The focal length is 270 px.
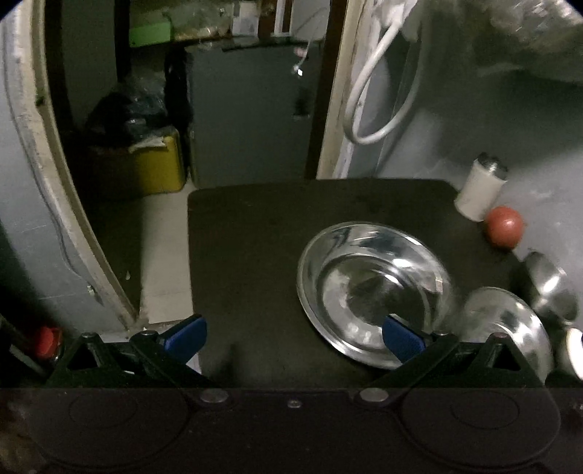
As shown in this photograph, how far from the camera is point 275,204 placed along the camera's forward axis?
13.52 inches

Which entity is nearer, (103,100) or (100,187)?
(103,100)

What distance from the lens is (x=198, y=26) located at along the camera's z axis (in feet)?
3.71

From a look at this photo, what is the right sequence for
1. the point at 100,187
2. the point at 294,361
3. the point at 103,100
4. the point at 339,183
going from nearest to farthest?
1. the point at 294,361
2. the point at 339,183
3. the point at 103,100
4. the point at 100,187

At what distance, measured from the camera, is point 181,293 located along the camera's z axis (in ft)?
3.54

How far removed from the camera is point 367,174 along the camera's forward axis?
73.3cm

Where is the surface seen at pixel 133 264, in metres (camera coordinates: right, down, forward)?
(-0.773, 0.068, 1.126)

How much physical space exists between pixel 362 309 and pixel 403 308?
4.7 cm

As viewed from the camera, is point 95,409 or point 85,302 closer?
point 95,409

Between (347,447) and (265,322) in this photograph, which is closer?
(347,447)

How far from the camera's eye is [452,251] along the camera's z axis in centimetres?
33.1

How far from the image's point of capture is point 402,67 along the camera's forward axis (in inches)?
18.77

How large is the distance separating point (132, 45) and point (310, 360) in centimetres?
176.1

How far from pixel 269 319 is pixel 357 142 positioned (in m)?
0.43

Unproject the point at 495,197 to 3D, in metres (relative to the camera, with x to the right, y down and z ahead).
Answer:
(0.330, -0.086, 0.357)

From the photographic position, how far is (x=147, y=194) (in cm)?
145.2

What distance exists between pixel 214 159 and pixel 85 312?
76.6cm

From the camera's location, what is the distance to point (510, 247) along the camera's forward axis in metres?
0.33

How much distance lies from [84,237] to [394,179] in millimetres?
784

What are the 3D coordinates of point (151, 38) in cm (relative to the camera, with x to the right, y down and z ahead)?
(-81.9, -119.6, 101.7)

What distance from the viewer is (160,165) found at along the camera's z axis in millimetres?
1327

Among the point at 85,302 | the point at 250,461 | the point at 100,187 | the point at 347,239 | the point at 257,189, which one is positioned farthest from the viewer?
the point at 100,187

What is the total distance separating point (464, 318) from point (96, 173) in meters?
1.68
